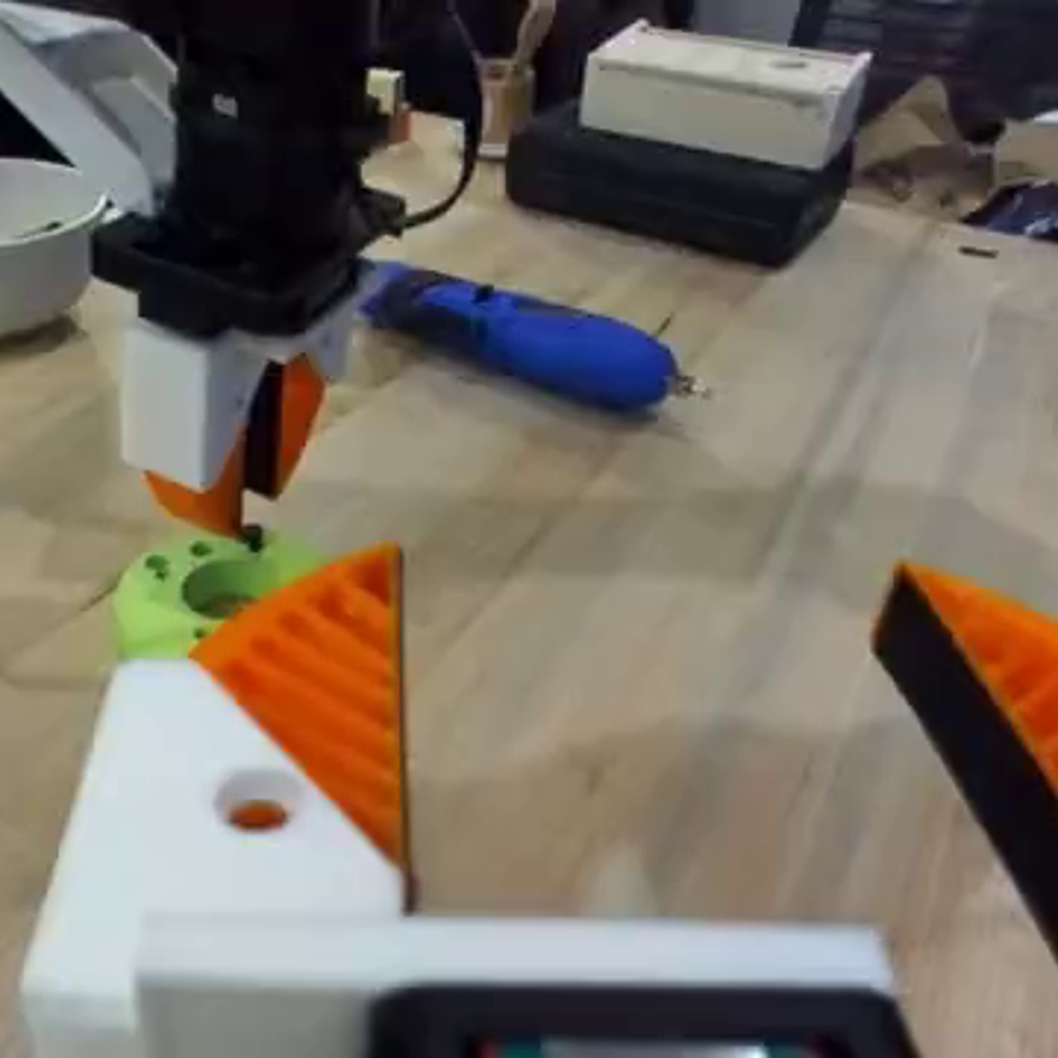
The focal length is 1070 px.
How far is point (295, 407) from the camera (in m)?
0.401
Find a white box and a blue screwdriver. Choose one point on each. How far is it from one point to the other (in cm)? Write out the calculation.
White box: pixel (756, 101), depth ≈ 76.6 cm
Blue screwdriver: pixel (559, 348), depth ≈ 57.6 cm
Offset in the image plane ≈ 27.1 cm
Depth offset = 76.6 - 57.6 = 19.0 cm
Total distance = √(offset in the image plane² + depth offset²) = √(27.1² + 19.0²) = 33.1 cm
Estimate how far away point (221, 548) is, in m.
0.439
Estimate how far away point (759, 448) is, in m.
0.565
